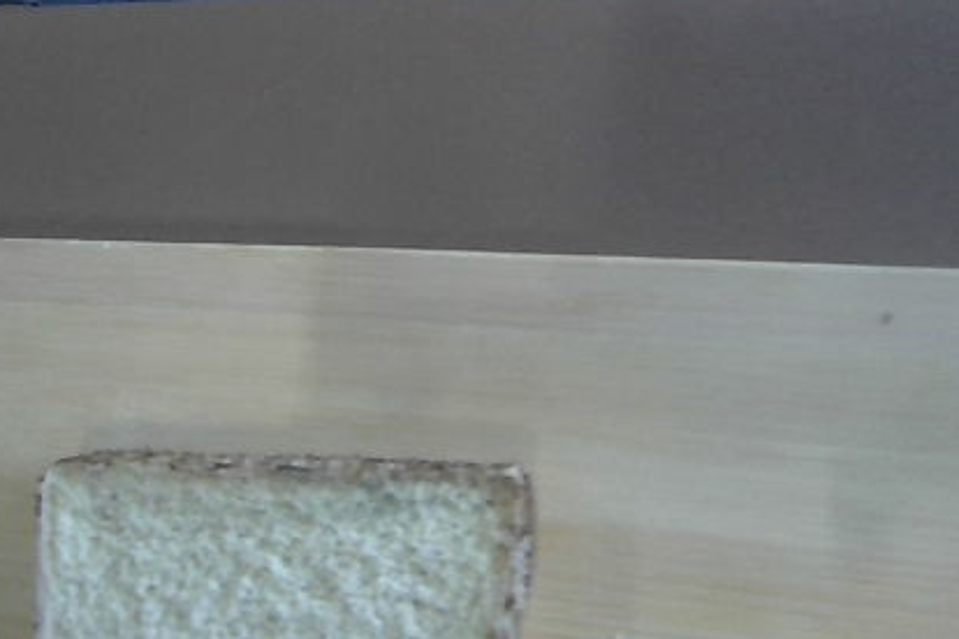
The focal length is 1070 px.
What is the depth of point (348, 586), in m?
0.227
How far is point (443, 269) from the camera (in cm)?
24.2
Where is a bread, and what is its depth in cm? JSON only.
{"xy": [242, 589], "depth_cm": 23.3}
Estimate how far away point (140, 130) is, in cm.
28.5
